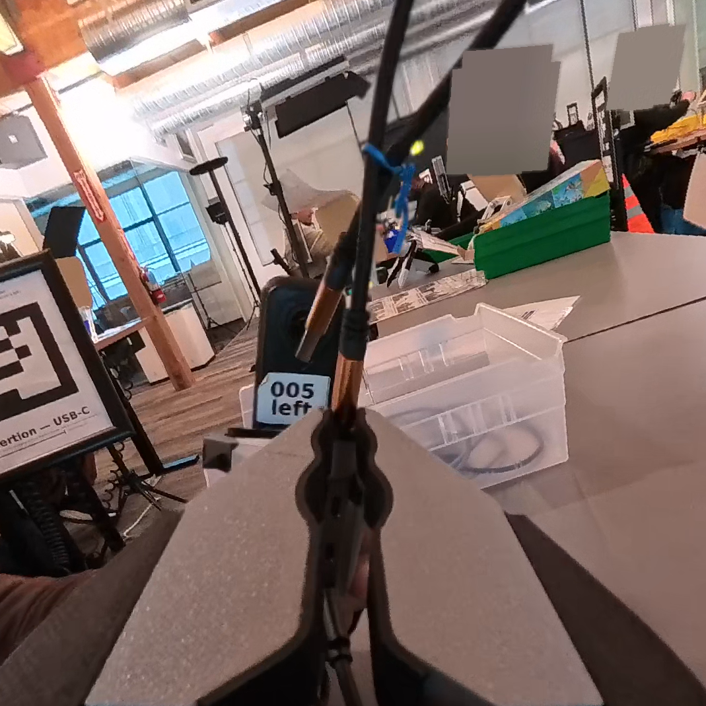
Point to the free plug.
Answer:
(320, 316)

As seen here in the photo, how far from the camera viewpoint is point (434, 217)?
430.7 centimetres

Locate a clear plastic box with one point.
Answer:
(467, 397)

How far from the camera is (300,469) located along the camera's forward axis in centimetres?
10.3

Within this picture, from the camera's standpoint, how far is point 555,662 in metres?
0.063

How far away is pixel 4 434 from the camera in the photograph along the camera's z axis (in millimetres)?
748

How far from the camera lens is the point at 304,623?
2.66 inches

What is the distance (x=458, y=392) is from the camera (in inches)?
15.39

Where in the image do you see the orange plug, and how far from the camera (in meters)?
(347, 384), 0.138 meters

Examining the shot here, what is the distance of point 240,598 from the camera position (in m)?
0.072

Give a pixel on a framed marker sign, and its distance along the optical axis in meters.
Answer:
[8, 370], 0.778 meters

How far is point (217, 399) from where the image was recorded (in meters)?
4.634

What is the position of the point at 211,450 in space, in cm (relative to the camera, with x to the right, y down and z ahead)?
(-5.9, 4.3, 21.7)

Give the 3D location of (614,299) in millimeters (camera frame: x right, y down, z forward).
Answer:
(374, -60, 800)

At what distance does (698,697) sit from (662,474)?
355 millimetres
